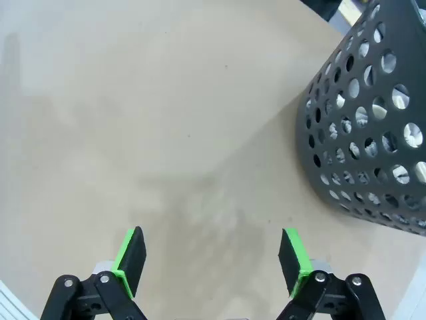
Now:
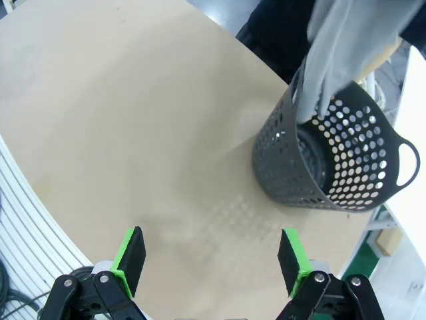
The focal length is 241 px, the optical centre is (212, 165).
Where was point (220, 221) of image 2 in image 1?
[252, 260]
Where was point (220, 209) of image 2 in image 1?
[250, 239]
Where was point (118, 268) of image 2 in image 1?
on the gripper
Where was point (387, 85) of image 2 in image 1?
hidden
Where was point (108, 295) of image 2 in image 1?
on the gripper
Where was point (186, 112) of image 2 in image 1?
[171, 70]
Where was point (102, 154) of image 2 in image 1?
[36, 168]
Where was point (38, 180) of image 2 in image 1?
out of view
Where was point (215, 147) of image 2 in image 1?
[231, 128]
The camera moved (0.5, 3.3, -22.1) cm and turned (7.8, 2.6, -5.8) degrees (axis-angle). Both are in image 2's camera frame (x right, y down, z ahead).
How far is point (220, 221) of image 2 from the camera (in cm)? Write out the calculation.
In image 1: (252, 260)
Lens distortion: too large to triangulate
Estimated depth ≈ 45.3 cm
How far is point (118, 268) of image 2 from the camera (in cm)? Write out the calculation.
In image 1: it moves with the camera, so can't triangulate
Estimated depth ≈ 9.1 cm
